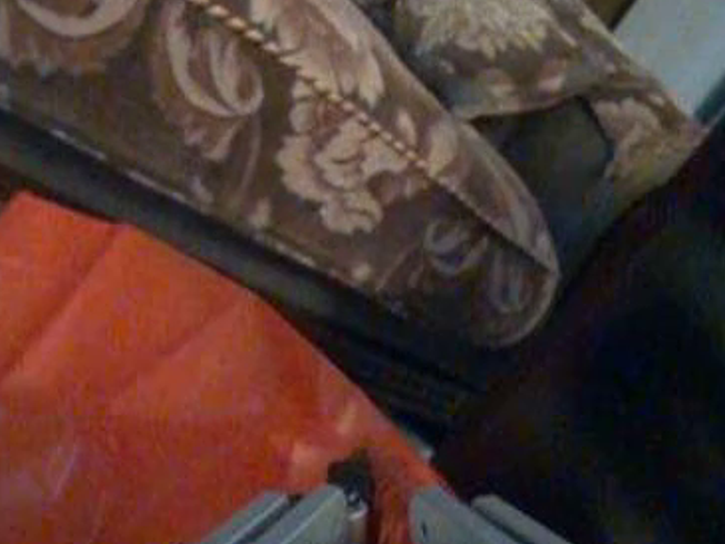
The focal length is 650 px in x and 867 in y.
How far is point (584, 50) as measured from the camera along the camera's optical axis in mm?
1329

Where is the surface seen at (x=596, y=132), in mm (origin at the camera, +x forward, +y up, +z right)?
(1241, 199, 442)

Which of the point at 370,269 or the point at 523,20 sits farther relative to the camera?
the point at 523,20

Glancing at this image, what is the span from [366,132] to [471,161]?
9.96 inches

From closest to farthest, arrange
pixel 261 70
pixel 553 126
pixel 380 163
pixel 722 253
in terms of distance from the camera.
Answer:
pixel 722 253 → pixel 261 70 → pixel 380 163 → pixel 553 126

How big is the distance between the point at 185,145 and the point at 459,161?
1.433 feet

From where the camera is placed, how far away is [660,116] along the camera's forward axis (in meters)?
1.249

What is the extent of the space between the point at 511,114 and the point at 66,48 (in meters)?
0.847

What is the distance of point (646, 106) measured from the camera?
1.256 m

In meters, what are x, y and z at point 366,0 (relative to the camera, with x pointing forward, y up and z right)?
(1.374, 0.433, 0.007)

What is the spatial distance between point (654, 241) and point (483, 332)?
0.515m

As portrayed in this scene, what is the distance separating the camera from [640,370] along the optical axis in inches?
25.33

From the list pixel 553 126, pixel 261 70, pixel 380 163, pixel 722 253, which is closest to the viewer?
pixel 722 253

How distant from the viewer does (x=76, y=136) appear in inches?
25.68

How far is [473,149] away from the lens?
1046 millimetres

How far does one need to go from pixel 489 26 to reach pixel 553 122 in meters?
0.187

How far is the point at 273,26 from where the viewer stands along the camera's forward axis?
72.5cm

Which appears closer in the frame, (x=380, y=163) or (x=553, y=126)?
(x=380, y=163)

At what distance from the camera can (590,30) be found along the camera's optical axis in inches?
57.08

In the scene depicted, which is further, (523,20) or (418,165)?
(523,20)

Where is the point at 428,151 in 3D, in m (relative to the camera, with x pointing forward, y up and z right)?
(0.915, 0.127, 0.091)

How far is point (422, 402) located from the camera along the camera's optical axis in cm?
132.0

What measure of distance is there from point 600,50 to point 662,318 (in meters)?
0.867
